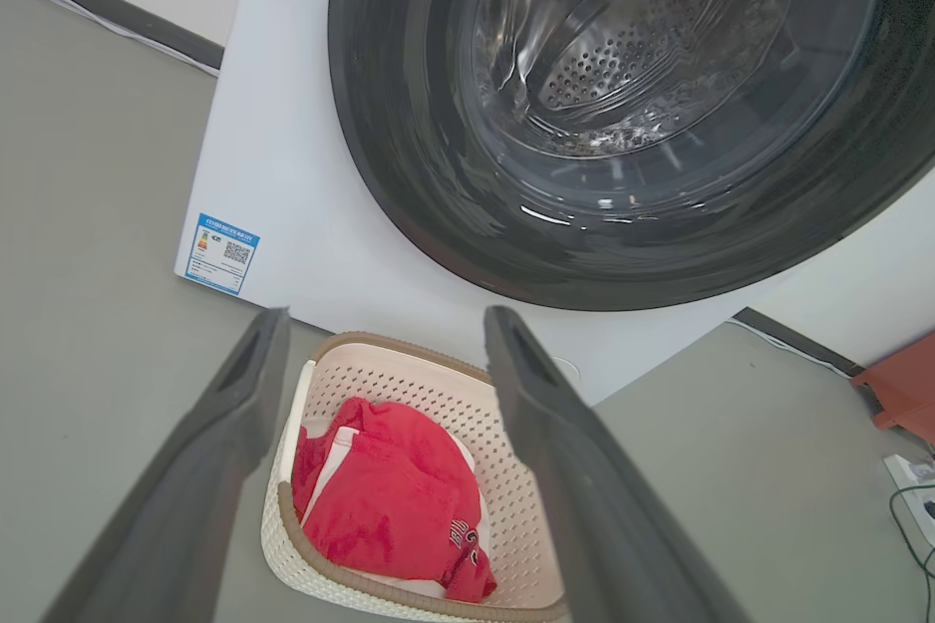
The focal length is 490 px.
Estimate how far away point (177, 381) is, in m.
0.55
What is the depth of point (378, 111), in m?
0.41
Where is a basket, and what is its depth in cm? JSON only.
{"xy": [372, 367], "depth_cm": 55.4}
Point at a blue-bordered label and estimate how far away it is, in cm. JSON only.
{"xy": [221, 250], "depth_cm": 58.0}
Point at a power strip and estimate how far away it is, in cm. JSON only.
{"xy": [930, 524], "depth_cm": 106.3}
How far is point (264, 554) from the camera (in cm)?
46.8
